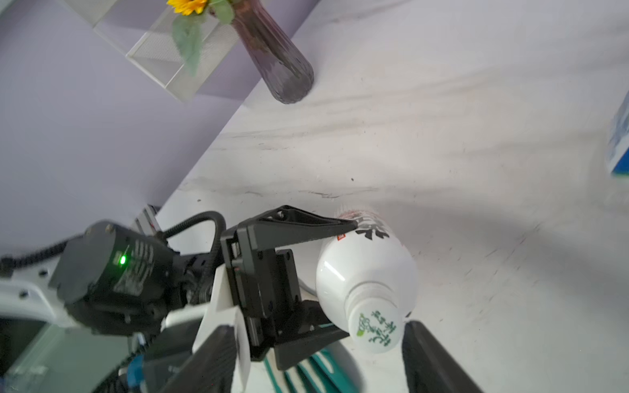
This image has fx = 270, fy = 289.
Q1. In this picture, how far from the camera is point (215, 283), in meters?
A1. ~0.195 meters

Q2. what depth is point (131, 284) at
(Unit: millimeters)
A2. ~207 millimeters

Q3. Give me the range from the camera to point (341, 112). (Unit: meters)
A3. ~0.499 meters

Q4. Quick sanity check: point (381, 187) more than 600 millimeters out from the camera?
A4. nope

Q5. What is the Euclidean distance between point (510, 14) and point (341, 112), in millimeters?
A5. ~297 millimeters

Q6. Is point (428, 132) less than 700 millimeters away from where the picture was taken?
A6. yep

